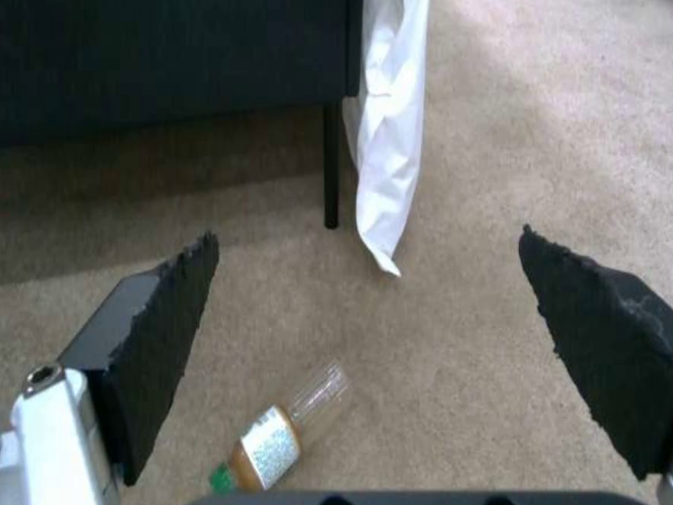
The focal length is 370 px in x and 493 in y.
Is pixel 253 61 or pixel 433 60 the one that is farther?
pixel 433 60

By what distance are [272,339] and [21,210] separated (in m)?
0.52

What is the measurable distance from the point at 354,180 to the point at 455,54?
53.6 centimetres

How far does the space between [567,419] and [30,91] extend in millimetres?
698

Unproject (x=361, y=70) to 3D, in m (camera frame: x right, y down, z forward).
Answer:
(0.032, -0.185, 0.501)

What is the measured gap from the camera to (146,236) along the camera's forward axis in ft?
2.09

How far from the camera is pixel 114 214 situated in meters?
0.67

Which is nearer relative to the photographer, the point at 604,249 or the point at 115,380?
the point at 115,380

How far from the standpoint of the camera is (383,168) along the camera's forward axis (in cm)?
52.7

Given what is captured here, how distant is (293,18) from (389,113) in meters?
0.15

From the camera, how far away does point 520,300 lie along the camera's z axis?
0.56m

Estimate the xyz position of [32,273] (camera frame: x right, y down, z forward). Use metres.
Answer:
(-0.481, 0.024, 0.590)

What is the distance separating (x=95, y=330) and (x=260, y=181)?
2.173ft

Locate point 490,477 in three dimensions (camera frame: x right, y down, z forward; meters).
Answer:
(0.175, 0.192, 0.422)

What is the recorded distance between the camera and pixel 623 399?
82 mm

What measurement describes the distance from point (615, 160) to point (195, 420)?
86.8 cm

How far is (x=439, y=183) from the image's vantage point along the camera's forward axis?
0.72 metres

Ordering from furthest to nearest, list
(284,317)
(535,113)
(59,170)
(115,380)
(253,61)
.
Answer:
(535,113)
(59,170)
(284,317)
(253,61)
(115,380)

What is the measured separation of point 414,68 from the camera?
1.596 feet

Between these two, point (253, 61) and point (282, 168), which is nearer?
point (253, 61)

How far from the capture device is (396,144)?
51.8cm

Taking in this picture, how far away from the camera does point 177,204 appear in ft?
2.24

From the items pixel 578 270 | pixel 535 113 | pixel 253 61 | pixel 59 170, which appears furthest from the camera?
pixel 535 113
